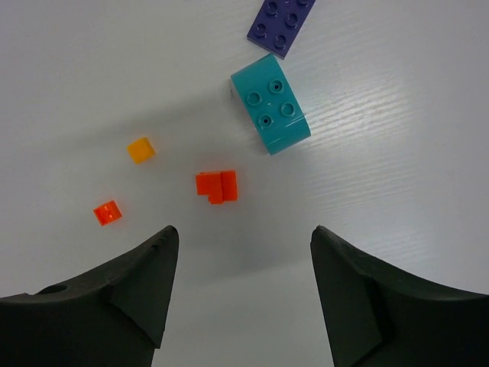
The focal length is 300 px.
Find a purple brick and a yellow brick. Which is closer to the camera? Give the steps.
Purple brick: at (280, 18), depth ≈ 21.4 cm
Yellow brick: at (141, 151), depth ≈ 23.6 cm
Comparison: 21.4 < 23.6
Closer to the camera: purple brick
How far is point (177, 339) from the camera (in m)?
0.277
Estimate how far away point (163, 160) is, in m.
0.244
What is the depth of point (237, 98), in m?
0.231
